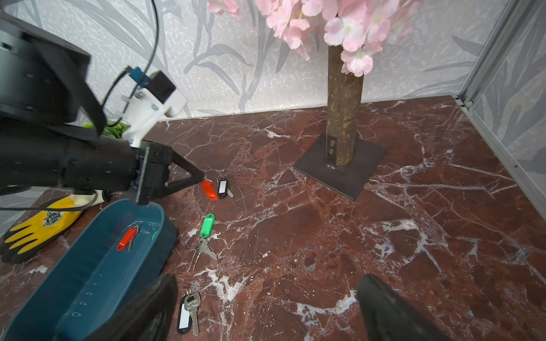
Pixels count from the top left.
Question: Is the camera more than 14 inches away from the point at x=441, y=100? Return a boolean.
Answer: True

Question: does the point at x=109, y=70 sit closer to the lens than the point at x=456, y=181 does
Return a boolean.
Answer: False

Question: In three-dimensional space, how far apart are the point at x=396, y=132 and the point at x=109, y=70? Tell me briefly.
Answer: I'd say 33.3 inches.

